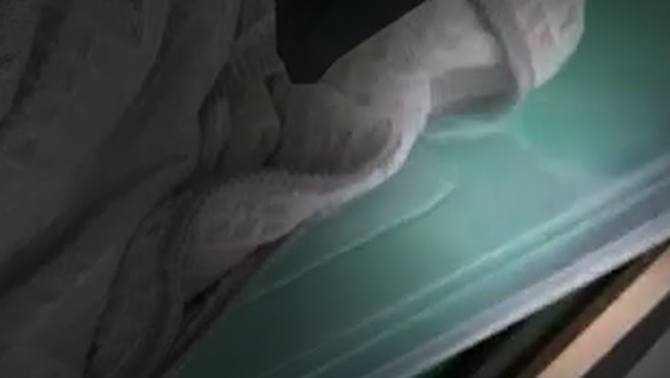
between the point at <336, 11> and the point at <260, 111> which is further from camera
The point at <260, 111> is further.
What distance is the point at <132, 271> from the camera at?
Roughly 149 millimeters.
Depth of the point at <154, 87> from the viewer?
Its depth is about 142 millimeters.
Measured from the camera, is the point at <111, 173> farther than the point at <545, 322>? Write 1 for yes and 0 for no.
0
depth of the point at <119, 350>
Looks like 149 millimeters.
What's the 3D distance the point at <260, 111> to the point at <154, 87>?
29 millimeters or so.
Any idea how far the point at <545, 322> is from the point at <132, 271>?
roughly 217 millimeters
